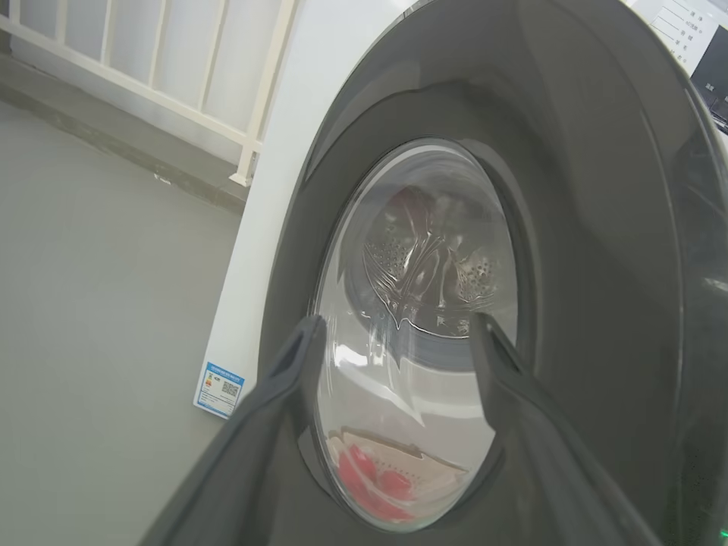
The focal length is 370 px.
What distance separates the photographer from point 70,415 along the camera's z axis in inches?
24.98

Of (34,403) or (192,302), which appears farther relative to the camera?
(192,302)

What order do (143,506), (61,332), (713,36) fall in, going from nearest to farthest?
(713,36)
(143,506)
(61,332)

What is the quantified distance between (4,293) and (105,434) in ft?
1.32

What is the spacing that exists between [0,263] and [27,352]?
0.28 m

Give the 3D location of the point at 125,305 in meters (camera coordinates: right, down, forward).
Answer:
(-0.541, 0.073, 0.880)

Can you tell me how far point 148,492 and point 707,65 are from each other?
0.92m

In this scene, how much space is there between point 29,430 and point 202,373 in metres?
0.26

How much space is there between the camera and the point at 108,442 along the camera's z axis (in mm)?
622

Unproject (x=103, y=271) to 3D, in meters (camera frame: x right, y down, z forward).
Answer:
(-0.633, -0.005, 0.942)

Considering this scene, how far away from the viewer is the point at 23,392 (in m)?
0.63

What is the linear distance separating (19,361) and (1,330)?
0.291 feet

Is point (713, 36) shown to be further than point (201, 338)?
No

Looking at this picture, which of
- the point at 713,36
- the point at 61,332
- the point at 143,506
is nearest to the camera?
the point at 713,36

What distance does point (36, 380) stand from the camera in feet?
2.17

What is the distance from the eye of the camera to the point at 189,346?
849 millimetres

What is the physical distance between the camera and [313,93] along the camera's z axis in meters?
0.43

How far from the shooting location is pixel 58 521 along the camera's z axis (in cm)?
50.9

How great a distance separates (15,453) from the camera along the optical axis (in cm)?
55.6

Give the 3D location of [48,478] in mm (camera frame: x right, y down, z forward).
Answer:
(-450, 294, 547)

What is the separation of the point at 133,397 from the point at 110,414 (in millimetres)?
45

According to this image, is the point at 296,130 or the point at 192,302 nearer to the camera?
the point at 296,130

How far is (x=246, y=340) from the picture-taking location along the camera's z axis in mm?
614
